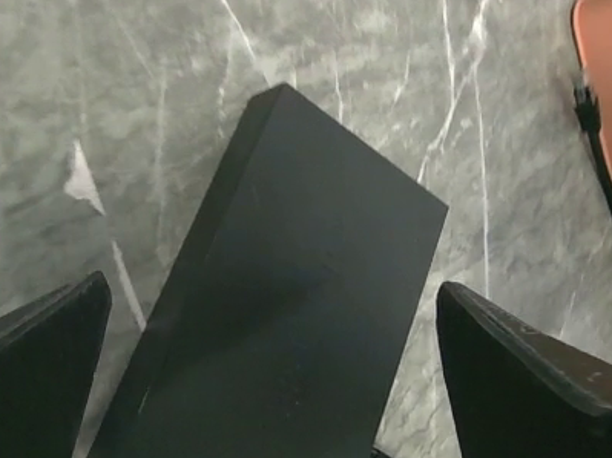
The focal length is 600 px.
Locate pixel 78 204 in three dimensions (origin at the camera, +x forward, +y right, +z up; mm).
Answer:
(203, -78, 8)

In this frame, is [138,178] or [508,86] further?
[508,86]

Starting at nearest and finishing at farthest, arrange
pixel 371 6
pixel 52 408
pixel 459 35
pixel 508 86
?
pixel 52 408
pixel 371 6
pixel 459 35
pixel 508 86

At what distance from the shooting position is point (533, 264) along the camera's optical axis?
0.348 m

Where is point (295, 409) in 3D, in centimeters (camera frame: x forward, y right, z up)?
(21.9, -0.4, -6.6)

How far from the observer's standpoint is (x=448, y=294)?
140mm

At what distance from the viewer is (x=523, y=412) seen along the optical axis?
93mm

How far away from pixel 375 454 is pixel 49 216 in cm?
16.1

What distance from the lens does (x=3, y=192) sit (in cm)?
19.0

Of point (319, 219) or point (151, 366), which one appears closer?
point (151, 366)

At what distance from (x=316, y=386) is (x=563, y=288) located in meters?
0.208

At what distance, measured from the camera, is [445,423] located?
0.300 m

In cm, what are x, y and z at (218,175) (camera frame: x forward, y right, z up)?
(22.9, -3.3, 2.1)

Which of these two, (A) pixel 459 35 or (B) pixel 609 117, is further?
(B) pixel 609 117

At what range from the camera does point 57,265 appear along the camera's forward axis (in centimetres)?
19.8

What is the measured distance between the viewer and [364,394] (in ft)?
0.781

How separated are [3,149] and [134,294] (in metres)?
0.065

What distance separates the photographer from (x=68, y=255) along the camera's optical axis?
200mm

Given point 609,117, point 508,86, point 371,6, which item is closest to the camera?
point 371,6

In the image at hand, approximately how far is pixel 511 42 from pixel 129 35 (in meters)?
0.229

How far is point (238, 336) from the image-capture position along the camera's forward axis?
0.207m

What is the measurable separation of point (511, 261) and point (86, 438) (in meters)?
0.238

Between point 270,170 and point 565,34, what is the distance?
0.261 meters
